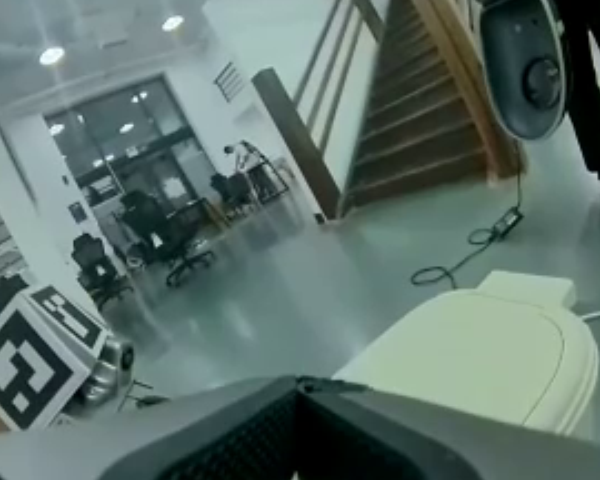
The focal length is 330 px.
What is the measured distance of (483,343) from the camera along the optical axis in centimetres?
29.3

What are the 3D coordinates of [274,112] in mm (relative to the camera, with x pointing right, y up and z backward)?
(-201, 1002, -2509)

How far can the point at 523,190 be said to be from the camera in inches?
55.66

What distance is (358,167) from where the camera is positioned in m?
2.792

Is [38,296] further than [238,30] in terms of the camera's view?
No

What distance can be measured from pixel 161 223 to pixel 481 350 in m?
3.679

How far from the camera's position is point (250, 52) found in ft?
8.278

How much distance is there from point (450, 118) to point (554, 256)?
155.0 cm

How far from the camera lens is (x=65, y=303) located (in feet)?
0.701

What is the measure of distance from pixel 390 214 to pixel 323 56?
180.2cm

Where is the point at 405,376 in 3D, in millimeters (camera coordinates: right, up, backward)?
(102, -134, -311)

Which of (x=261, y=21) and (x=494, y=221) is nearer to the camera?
(x=494, y=221)

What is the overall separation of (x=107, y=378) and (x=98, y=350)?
2.2 cm

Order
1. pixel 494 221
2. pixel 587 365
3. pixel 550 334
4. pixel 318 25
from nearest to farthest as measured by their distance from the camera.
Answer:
pixel 587 365
pixel 550 334
pixel 494 221
pixel 318 25

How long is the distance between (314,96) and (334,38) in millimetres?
882

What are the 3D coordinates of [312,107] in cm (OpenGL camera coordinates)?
(10.7, 113.7, -274.9)

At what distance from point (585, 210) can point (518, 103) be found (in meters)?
0.471

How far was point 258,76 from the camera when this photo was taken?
2.425 meters

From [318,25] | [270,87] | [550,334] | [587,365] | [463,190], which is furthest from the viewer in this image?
[318,25]

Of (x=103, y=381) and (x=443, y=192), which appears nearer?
(x=103, y=381)

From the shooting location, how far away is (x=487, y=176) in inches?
65.90

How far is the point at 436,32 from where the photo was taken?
142.2 centimetres

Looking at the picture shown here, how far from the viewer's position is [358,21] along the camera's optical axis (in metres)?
3.371
